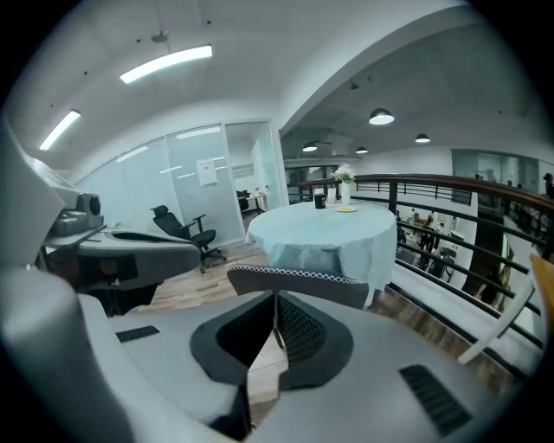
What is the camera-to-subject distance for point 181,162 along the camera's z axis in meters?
1.871

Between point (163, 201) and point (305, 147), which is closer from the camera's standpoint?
point (163, 201)

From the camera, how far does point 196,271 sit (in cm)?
171.2

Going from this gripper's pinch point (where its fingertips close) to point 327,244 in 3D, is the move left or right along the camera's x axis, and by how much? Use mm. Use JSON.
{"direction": "right", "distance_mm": 193}

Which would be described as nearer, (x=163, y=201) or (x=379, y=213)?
(x=379, y=213)

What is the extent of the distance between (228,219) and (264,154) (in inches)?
68.22

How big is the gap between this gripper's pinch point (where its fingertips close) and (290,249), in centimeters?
42.0

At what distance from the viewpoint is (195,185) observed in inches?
81.28

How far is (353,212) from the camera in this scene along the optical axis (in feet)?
2.568

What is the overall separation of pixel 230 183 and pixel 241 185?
1804mm

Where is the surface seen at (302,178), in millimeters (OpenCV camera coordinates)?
(1054, -2023, 5283)

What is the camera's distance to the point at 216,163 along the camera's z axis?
6.939 ft

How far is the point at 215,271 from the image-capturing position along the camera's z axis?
168.3 centimetres

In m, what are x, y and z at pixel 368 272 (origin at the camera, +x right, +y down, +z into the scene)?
(0.401, 0.203, 0.492)

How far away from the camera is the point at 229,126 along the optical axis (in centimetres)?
209.1

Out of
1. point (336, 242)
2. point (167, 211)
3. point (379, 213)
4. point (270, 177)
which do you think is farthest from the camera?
point (270, 177)

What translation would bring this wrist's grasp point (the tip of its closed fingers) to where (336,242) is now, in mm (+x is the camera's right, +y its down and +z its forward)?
(226, 8, 354)

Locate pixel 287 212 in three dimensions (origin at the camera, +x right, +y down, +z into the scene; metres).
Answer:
(0.081, -0.110, 1.026)

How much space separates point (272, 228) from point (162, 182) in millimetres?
2460

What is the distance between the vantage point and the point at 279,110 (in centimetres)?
210.4

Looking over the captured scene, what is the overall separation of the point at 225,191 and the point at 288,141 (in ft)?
11.489

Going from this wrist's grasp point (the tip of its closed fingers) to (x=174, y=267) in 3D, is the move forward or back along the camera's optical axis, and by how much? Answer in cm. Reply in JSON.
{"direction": "back", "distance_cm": 3.0}

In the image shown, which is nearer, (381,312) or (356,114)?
(381,312)

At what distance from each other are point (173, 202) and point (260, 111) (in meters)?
2.414

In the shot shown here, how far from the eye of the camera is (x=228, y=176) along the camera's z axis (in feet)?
7.378

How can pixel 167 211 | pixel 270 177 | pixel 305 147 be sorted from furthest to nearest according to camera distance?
pixel 305 147
pixel 270 177
pixel 167 211

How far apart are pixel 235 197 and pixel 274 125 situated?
5.548ft
